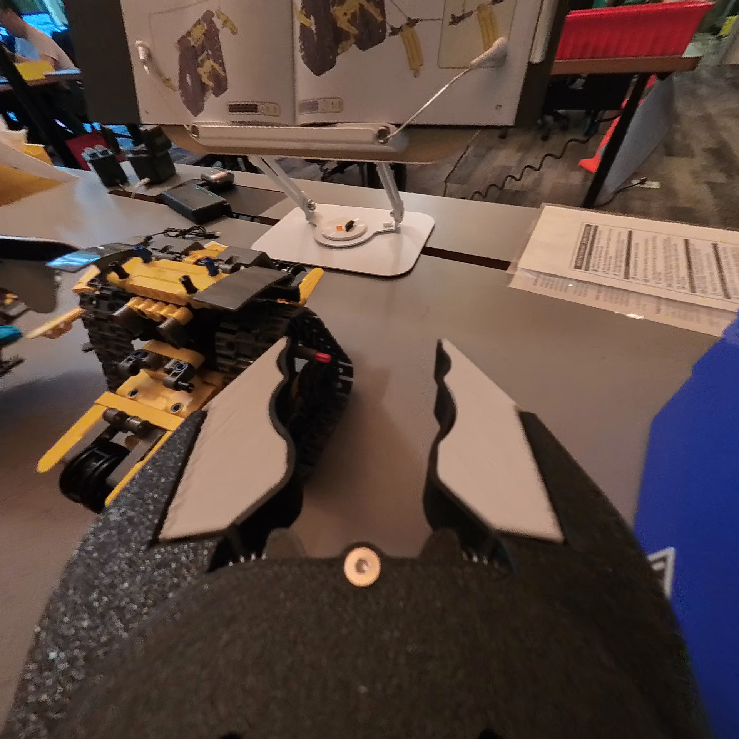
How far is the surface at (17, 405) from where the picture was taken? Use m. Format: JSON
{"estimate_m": 0.271}

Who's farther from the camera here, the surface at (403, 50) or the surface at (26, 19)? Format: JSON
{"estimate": "surface at (26, 19)"}

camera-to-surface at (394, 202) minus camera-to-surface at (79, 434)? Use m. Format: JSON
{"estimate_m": 0.210}

